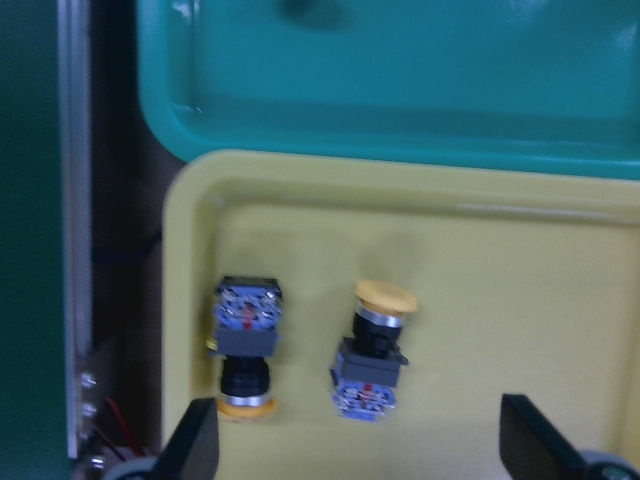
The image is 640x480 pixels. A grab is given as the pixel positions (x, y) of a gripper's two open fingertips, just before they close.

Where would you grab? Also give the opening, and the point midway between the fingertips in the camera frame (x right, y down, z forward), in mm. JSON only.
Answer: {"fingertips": [[323, 334], [417, 358]], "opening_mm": 61, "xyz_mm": [27, 66, 279]}

